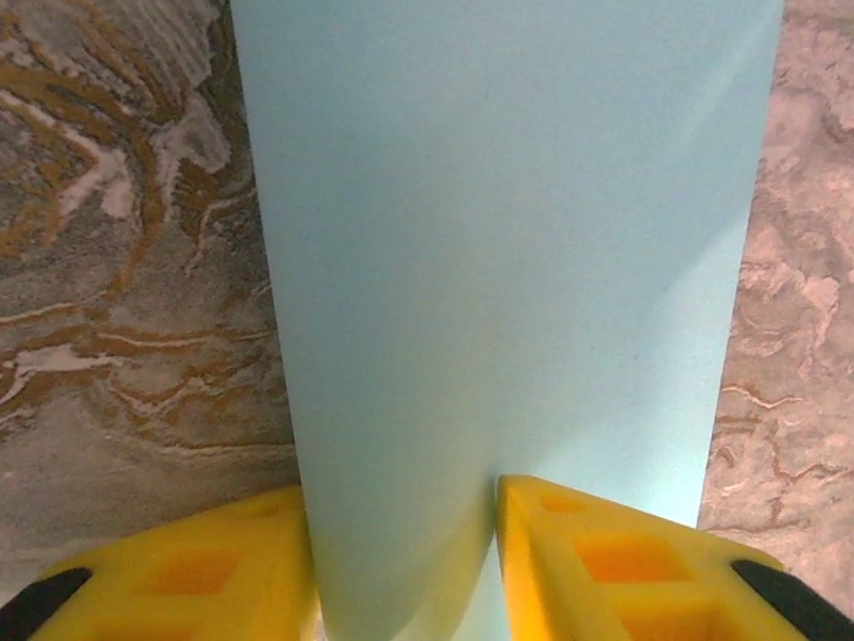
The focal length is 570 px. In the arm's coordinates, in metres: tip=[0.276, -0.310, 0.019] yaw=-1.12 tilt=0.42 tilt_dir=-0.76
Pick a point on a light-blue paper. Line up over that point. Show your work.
Light-blue paper: pixel (507, 135)
Going straight down, the gripper lands at: (404, 507)
Gap right in the image: about 0.016 m
Gap up in the image: about 0.058 m
Image right, in the arm's axes = (cos(yaw), sin(yaw)) = (cos(-1.12), sin(-1.12)) = (0.436, -0.900)
Image up, in the arm's axes = (-sin(yaw), cos(yaw)) = (0.900, 0.436)
Move = gap right * image right + gap up * image up = 0.016 * (0.436, -0.900) + 0.058 * (0.900, 0.436) = (0.059, 0.011) m
Goal = tip + move = (0.276, -0.310) + (0.059, 0.011) = (0.335, -0.299) m
Length of the move = sqrt(0.059^2 + 0.011^2) = 0.060 m
Lined up before the move (within 0.02 m)? 0.060 >= 0.02, so no
